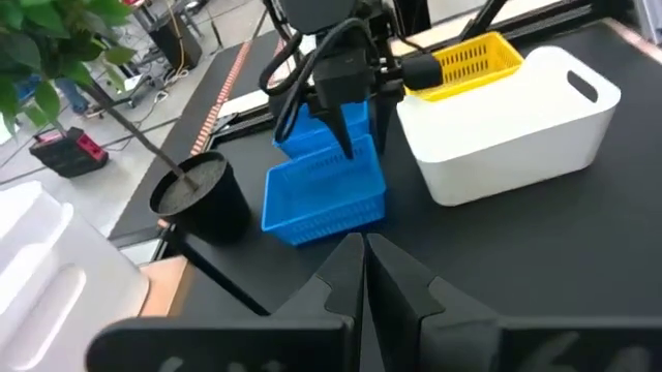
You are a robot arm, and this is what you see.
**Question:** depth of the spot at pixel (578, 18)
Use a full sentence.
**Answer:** From the viewpoint of this photo, the spot at pixel (578, 18) is 515 mm away.

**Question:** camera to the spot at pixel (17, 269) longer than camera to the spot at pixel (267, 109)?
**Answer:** no

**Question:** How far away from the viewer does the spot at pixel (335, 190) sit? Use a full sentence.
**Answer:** The spot at pixel (335, 190) has a depth from the camera of 471 mm.

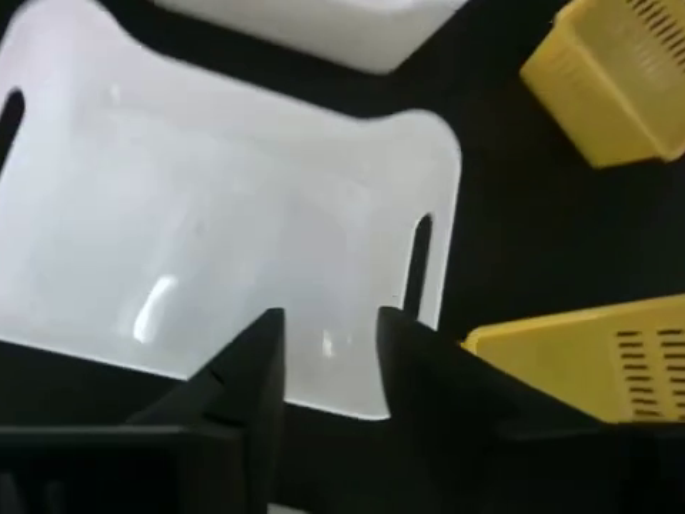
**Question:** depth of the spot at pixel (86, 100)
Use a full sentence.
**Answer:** From the viewpoint of this photo, the spot at pixel (86, 100) is 243 mm away.

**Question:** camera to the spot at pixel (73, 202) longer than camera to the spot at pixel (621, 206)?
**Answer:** no

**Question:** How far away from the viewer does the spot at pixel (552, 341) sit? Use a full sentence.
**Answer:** The spot at pixel (552, 341) has a depth from the camera of 308 mm.

